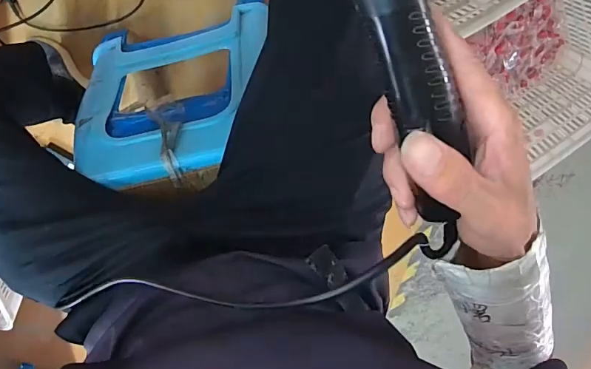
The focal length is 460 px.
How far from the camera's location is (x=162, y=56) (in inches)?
29.09

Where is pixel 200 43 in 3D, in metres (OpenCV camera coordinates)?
(-0.164, -0.245, 0.754)

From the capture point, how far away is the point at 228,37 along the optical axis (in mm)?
756

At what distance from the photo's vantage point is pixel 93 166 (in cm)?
52.7

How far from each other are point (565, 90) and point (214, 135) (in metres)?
0.982

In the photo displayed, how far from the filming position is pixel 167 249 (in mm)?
433

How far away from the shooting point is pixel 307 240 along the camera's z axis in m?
0.449

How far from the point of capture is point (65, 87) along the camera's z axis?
0.820 meters

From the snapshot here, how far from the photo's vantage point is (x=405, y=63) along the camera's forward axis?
0.689 feet

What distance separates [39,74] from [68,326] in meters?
0.511

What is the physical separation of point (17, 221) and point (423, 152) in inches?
15.90

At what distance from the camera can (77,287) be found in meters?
0.441

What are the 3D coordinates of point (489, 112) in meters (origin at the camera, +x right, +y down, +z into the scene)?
(0.106, -0.034, 0.228)

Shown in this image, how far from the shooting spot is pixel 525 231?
0.240 metres

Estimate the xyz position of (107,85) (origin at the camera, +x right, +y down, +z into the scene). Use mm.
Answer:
(-306, -158, 686)
